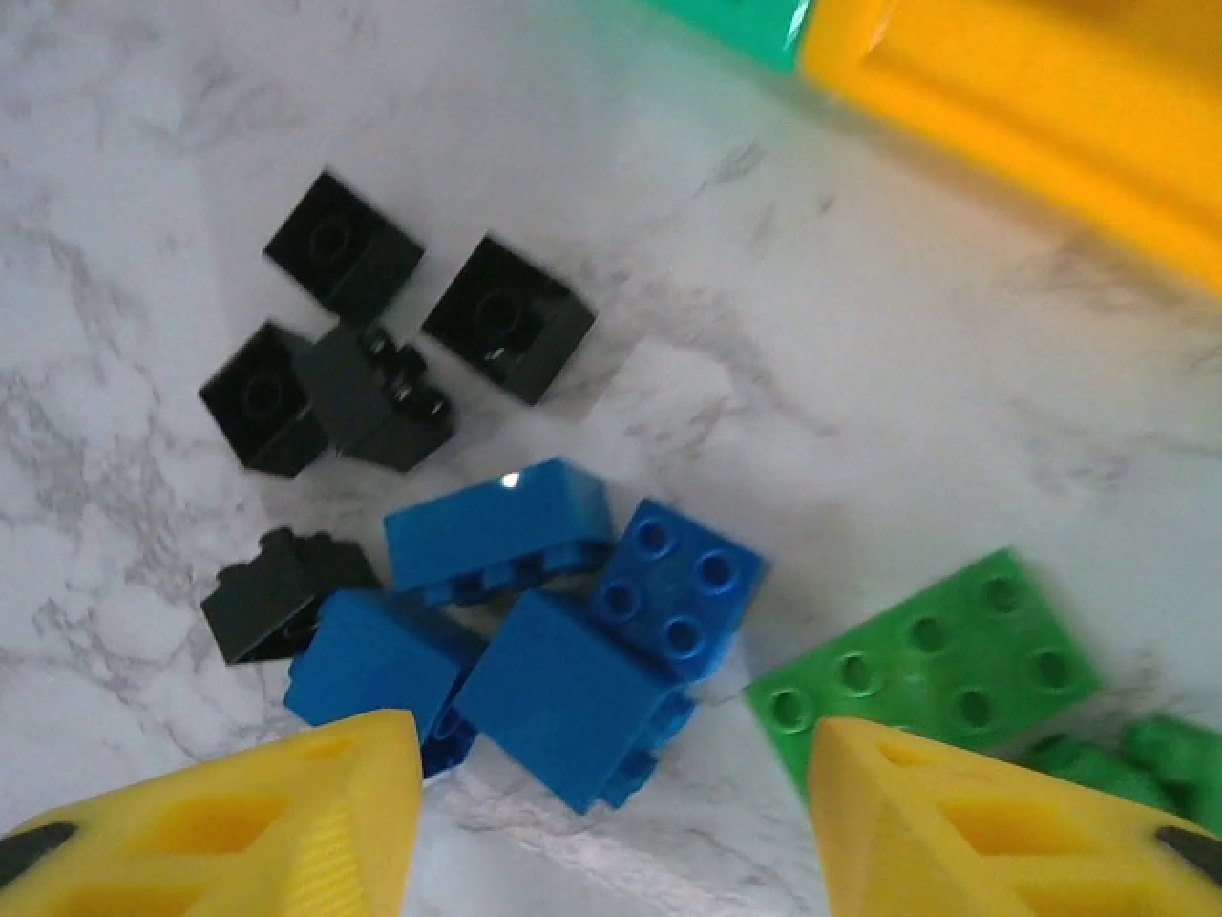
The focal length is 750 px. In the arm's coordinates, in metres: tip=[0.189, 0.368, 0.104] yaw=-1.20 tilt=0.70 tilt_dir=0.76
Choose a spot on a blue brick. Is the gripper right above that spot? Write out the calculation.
Blue brick: at (583, 711)
Going straight down, the gripper lands at: (738, 691)
Gap right in the picture ~ -0.028 m
Gap up in the picture ~ -0.003 m
Picture right, in the arm's axes = (cos(yaw), sin(yaw)) = (cos(-1.20), sin(-1.20)) = (0.362, -0.932)
Picture up, in the arm's axes = (-sin(yaw), cos(yaw)) = (0.932, 0.362)
Move = gap right * picture right + gap up * picture up = -0.028 * (0.362, -0.932) + (-0.003) * (0.932, 0.362) = (-0.013, 0.025) m
Goal = tip + move = (0.189, 0.368) + (-0.013, 0.025) = (0.176, 0.393) m
Length of the move = sqrt((-0.013)**2 + 0.025**2) = 0.028 m
Lined up (within 0.02 m)? 0.028 >= 0.02, so no
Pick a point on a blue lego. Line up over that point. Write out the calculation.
Blue lego: at (527, 526)
Going straight down, the gripper lands at: (738, 691)
Gap right in the picture ~ -0.041 m
Gap up in the picture ~ 0.037 m
Picture right, in the arm's axes = (cos(yaw), sin(yaw)) = (cos(-1.20), sin(-1.20)) = (0.362, -0.932)
Picture up, in the arm's axes = (-sin(yaw), cos(yaw)) = (0.932, 0.362)
Move = gap right * picture right + gap up * picture up = -0.041 * (0.362, -0.932) + 0.037 * (0.932, 0.362) = (0.020, 0.052) m
Goal = tip + move = (0.189, 0.368) + (0.020, 0.052) = (0.209, 0.420) m
Length of the move = sqrt(0.020**2 + 0.052**2) = 0.056 m
Lined up before the move (within 0.02 m)? 0.056 >= 0.02, so no
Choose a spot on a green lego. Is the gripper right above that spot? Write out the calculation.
Green lego: at (969, 660)
Going straight down, the gripper lands at: (738, 691)
Gap right in the picture ~ 0.049 m
Gap up in the picture ~ 0.009 m
Picture right, in the arm's axes = (cos(yaw), sin(yaw)) = (cos(-1.20), sin(-1.20)) = (0.362, -0.932)
Picture up, in the arm's axes = (-sin(yaw), cos(yaw)) = (0.932, 0.362)
Move = gap right * picture right + gap up * picture up = 0.049 * (0.362, -0.932) + 0.009 * (0.932, 0.362) = (0.026, -0.042) m
Goal = tip + move = (0.189, 0.368) + (0.026, -0.042) = (0.215, 0.326) m
Length of the move = sqrt(0.026**2 + (-0.042)**2) = 0.049 m
Lined up (within 0.02 m)? 0.049 >= 0.02, so no
